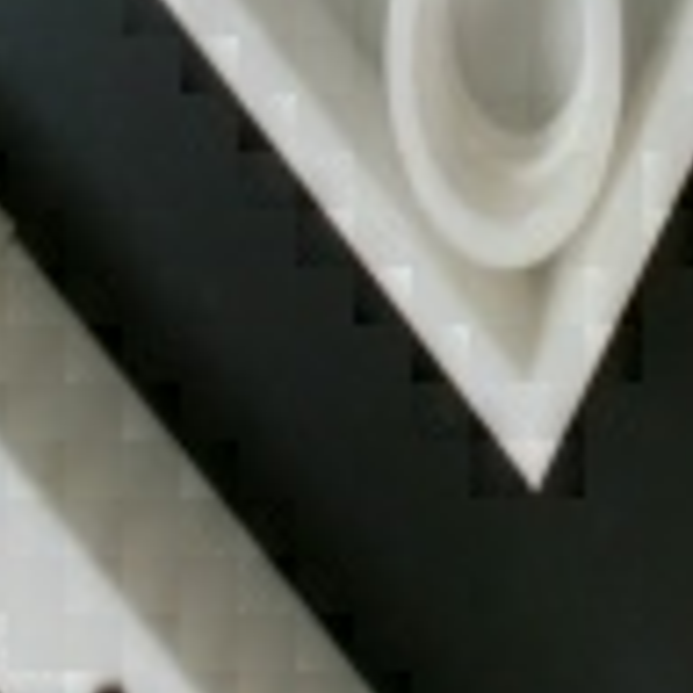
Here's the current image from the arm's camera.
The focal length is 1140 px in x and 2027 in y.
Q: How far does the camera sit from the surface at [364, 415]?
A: 7.7 in
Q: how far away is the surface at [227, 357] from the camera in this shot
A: 7.8 in
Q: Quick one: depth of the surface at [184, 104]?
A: 7.6 in
